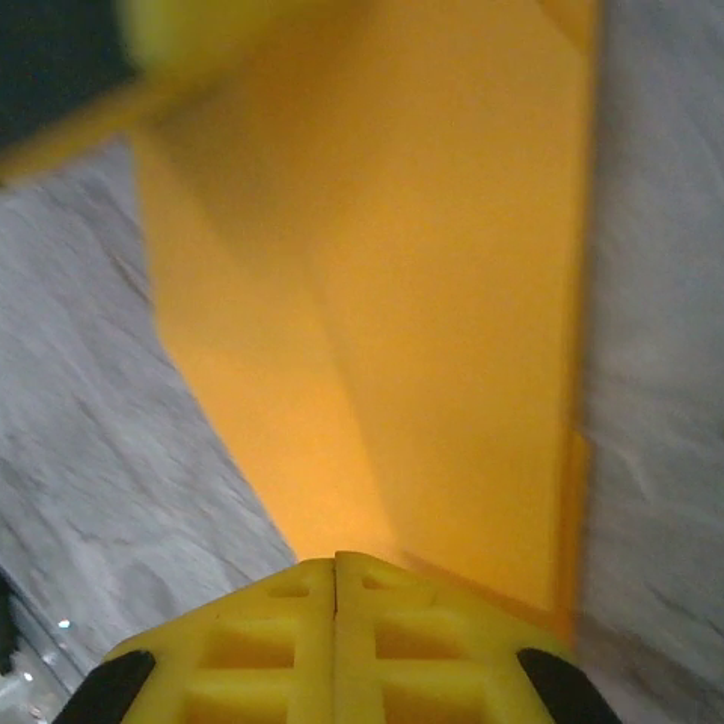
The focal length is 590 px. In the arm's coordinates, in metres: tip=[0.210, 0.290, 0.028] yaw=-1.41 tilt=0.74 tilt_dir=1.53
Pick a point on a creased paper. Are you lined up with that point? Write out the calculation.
Creased paper: pixel (448, 272)
Where the gripper would land if lowered straight down: (394, 540)
Gap right in the image: about 0.009 m
Gap up in the image: about 0.048 m
Image right, in the arm's axes = (cos(yaw), sin(yaw)) = (cos(-1.41), sin(-1.41)) = (0.160, -0.987)
Image up, in the arm's axes = (-sin(yaw), cos(yaw)) = (0.987, 0.160)
Move = gap right * image right + gap up * image up = 0.009 * (0.160, -0.987) + 0.048 * (0.987, 0.160) = (0.049, -0.001) m
Goal = tip + move = (0.210, 0.290) + (0.049, -0.001) = (0.259, 0.289) m
Length of the move = sqrt(0.049^2 + (-0.001)^2) = 0.049 m
Lined up (within 0.02 m)? 0.049 >= 0.02, so no
